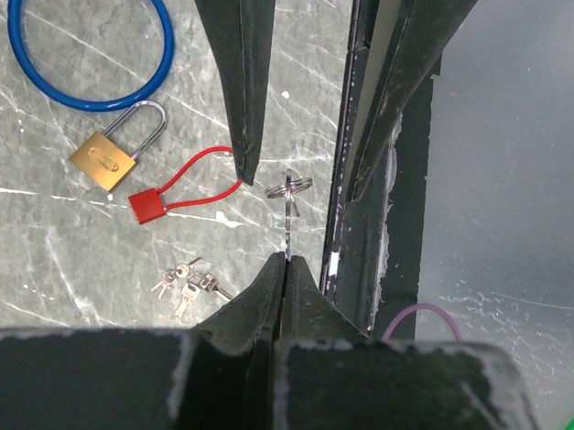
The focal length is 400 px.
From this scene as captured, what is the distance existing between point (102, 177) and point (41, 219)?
0.267 feet

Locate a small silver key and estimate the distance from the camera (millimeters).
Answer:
[286, 223], 480 millimeters

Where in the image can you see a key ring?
(288, 188)

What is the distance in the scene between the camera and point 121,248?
1.497ft

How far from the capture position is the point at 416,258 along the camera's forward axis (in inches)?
19.66

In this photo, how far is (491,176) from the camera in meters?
0.530

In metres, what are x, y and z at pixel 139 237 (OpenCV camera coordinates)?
(-0.168, 0.026, 0.460)

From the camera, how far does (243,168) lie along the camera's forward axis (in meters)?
0.129

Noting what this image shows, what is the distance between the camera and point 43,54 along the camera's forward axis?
471 millimetres

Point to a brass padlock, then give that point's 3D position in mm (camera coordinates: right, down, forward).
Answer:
(106, 158), at (-201, -63, 452)

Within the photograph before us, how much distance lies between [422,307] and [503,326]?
0.121 meters

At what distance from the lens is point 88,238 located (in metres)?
0.453

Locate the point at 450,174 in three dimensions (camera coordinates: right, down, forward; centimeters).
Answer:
(22.1, -5.5, 52.2)

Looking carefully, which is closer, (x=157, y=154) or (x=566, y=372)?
(x=157, y=154)

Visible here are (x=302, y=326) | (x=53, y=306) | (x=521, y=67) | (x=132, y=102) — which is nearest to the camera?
(x=302, y=326)

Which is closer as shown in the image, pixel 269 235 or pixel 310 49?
pixel 269 235

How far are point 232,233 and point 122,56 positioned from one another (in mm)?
252

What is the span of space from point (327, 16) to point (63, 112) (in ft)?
1.150

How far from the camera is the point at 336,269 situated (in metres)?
0.487

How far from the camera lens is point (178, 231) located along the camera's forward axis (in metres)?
0.467
